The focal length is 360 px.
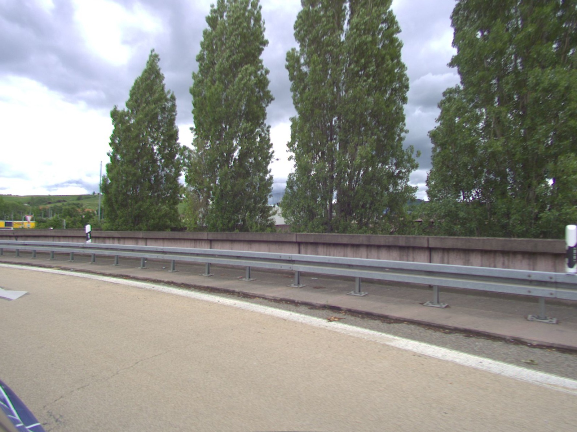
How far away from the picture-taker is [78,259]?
43.0 feet

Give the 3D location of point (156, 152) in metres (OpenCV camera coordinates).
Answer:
(-10.15, -4.74, 27.63)

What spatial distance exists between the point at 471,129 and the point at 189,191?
1807 cm

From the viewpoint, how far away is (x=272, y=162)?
81.5ft

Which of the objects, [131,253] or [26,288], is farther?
[131,253]

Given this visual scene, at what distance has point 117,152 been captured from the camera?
27.5 meters

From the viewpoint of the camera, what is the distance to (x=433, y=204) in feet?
40.7

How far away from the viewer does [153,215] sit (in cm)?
2662

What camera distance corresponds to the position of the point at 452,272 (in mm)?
5045

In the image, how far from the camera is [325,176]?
16.5 metres

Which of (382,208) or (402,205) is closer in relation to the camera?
(382,208)

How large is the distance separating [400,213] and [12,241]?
677 inches

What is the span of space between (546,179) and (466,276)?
7.21 metres

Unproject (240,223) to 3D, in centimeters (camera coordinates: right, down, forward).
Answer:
(-301, 44, 2255)

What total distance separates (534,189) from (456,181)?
2420 millimetres

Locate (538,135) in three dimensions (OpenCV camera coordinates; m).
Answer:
(7.02, -2.21, 10.07)

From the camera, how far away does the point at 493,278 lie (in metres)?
4.73

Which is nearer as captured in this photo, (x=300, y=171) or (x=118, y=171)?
(x=300, y=171)

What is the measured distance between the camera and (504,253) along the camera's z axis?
575 cm

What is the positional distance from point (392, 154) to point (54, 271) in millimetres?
15574

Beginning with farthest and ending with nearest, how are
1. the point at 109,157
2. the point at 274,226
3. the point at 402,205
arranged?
the point at 109,157
the point at 274,226
the point at 402,205

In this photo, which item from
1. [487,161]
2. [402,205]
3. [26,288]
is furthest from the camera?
[402,205]

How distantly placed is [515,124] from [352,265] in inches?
328
